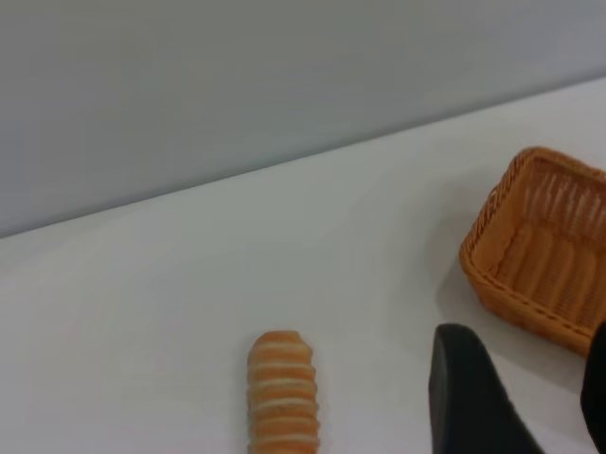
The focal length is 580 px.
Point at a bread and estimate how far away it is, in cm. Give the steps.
Pixel: (282, 397)
Endpoints: (246, 393), (317, 391)
Apparent size = sqrt((317 - 246)^2 + (393 - 391)^2) = 71 px
Physical size ≈ 6.5 cm
Distance = focal length * physical size / apparent size = 580 * 6.5 / 71 = 53.1 cm
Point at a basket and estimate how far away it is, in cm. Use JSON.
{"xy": [544, 265], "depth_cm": 62.9}
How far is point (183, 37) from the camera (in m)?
0.60
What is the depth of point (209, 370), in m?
0.58
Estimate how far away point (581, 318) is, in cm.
58.4
